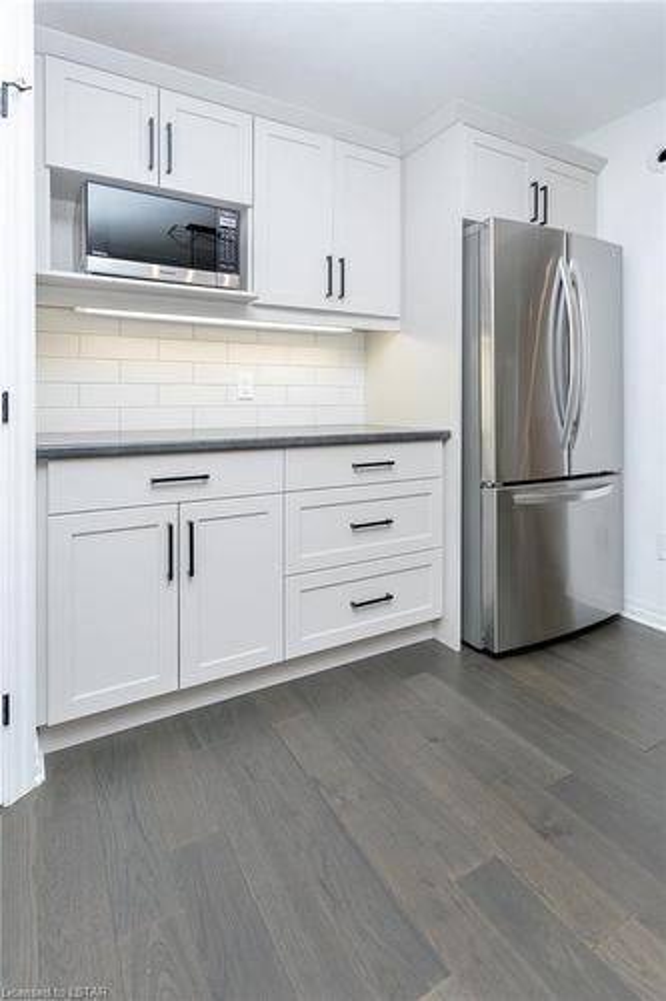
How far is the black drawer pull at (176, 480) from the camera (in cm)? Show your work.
Edge pixels: (150, 482), (210, 478)
Real size: about 19.2 cm
Size in pixels = sqrt((210 - 150)^2 + (482 - 478)^2) = 60 px
Focal length: about 560 px
Distance from the camera = focal length * real size / size in pixels = 560 * 19.2 / 60 = 179.2 cm
